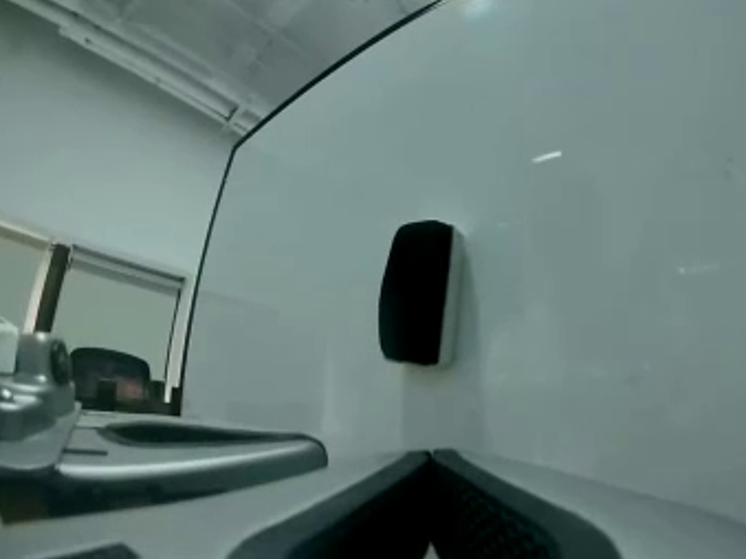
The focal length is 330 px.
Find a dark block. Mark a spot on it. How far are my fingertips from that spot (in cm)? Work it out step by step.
Where the fingertips would meet: at (403, 443), depth ≈ 10.7 cm
Dark block: at (414, 293), depth ≈ 24.6 cm
Ahead = object depth - fingertip depth = 24.6 - 10.7 = 13.9 cm
Right of the fingertips ≈ 0.0 cm
Down from the fingertips ≈ -4.8 cm
Straight-line distance = √(ahead² + right² + down²) = √(13.9² + 0.0² + (-4.8)²) = 14.7 cm
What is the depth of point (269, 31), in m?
1.971
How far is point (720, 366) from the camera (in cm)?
15.0
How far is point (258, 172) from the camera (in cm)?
56.6
